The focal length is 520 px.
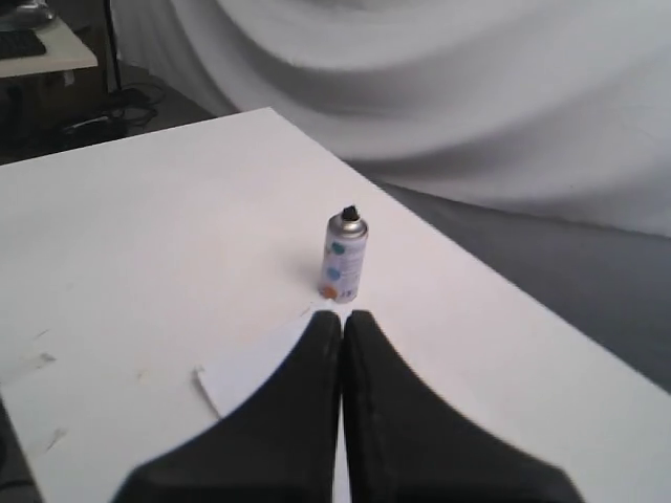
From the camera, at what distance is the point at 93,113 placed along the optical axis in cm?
244.9

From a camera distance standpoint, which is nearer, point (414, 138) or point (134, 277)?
point (134, 277)

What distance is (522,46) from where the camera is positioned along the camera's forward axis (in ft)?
3.112

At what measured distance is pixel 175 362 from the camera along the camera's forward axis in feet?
2.197

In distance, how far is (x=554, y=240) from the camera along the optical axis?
1.068m

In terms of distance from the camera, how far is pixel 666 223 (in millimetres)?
885

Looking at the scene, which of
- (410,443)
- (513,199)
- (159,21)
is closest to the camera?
(410,443)

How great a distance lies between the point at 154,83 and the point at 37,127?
0.539m

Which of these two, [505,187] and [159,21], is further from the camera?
[159,21]

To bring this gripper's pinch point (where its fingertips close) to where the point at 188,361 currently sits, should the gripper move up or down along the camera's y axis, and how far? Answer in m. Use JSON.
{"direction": "down", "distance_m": 0.134}

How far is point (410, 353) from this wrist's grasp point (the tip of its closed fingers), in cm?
61.9

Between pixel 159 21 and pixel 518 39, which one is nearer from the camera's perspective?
pixel 518 39

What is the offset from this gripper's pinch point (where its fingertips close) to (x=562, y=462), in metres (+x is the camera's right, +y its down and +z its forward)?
(0.266, 0.238, 0.493)

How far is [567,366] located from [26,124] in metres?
2.337

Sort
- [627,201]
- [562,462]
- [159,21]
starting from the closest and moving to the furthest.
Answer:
[562,462], [627,201], [159,21]

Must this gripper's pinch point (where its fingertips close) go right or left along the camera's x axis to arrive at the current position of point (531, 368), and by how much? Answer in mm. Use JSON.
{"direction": "right", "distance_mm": 268}

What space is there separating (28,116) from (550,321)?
7.477 ft

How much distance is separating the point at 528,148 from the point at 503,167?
0.077 meters

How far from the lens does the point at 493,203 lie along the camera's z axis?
114.6 centimetres

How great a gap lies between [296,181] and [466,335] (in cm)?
45.5

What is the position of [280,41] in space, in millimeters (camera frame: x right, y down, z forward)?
(-154, -543, 1479)

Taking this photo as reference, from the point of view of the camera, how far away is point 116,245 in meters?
0.831

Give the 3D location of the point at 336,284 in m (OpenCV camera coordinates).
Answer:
(0.002, 0.077, 0.752)

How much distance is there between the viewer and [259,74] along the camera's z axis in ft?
5.370

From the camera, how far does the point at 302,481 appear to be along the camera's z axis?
5.2 cm

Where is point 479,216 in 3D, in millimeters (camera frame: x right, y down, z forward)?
(336, -36, 1199)

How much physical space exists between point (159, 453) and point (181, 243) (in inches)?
14.09
